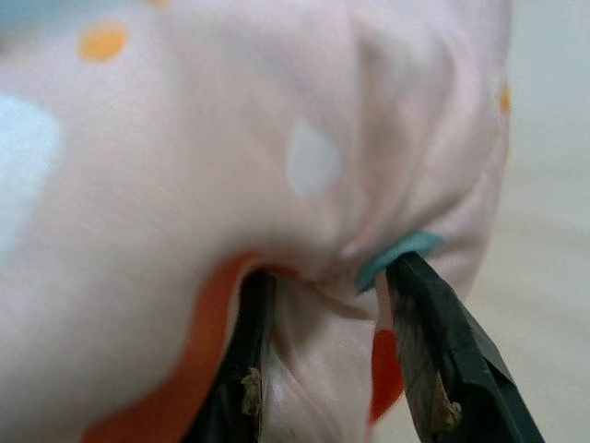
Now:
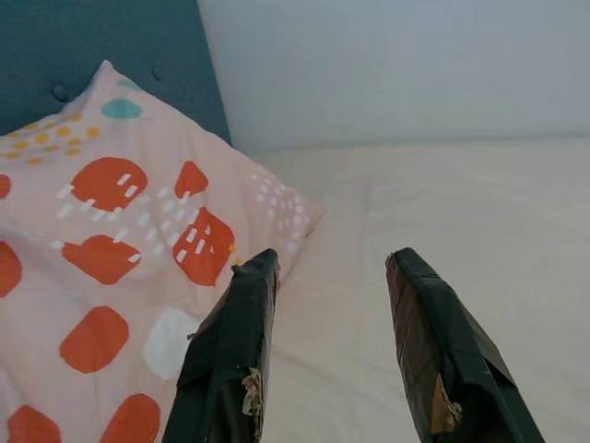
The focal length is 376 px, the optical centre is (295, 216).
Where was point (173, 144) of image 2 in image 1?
out of view
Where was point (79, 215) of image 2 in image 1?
out of view
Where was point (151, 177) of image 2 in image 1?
out of view
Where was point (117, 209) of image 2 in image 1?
out of view
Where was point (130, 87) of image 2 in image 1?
out of view
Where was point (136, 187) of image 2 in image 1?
out of view
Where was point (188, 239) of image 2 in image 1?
out of view
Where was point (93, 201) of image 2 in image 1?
out of view
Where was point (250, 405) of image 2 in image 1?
on the gripper
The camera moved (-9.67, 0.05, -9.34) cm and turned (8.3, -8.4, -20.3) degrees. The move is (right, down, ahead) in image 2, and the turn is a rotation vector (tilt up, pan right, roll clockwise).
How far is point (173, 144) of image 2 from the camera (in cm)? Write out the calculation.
Match in image 1: out of view, so can't triangulate
Depth by eye ~ 47.0 cm
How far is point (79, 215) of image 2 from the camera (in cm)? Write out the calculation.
Match in image 1: out of view, so can't triangulate
Depth by eye ~ 33.9 cm
